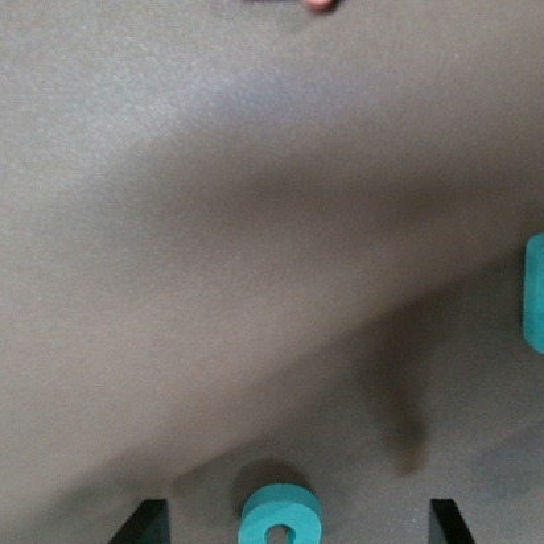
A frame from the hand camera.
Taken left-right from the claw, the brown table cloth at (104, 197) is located 0.044 m left.
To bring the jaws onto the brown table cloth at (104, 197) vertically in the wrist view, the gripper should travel 0.096 m up.
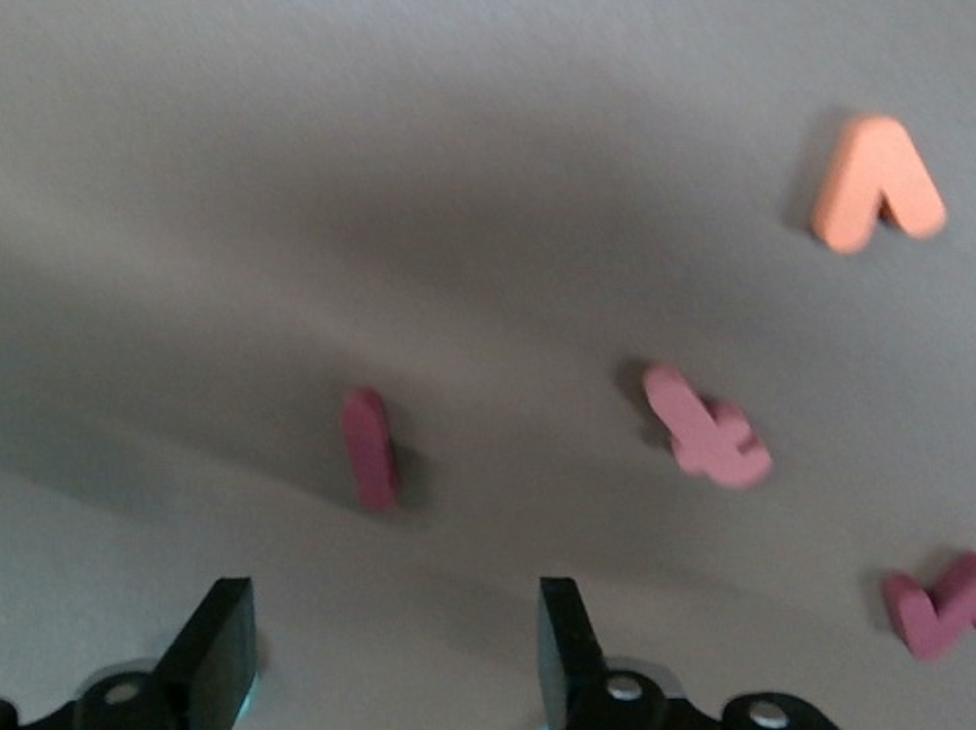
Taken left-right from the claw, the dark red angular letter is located 0.135 m right.
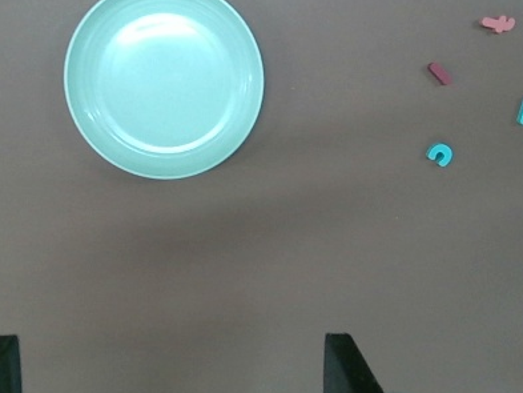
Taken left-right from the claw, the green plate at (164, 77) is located 0.033 m left.
